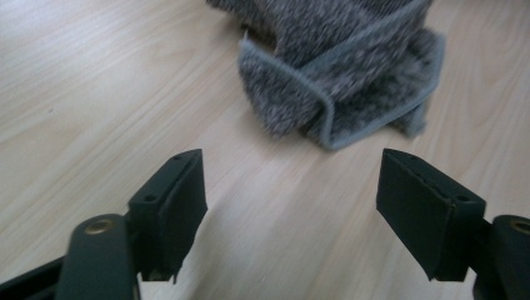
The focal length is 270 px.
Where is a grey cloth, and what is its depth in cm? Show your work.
Position in the image: (345, 81)
Endpoints: (241, 75), (438, 75)
Span in pixels = 438 - 241 = 197 px
Actual span ≈ 10.2 cm
Depth = focal length · actual span / span in pixels = 270 · 10.2 / 197 = 14.0 cm
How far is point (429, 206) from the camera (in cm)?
7.2
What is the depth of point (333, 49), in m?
0.13
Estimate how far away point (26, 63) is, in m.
0.16
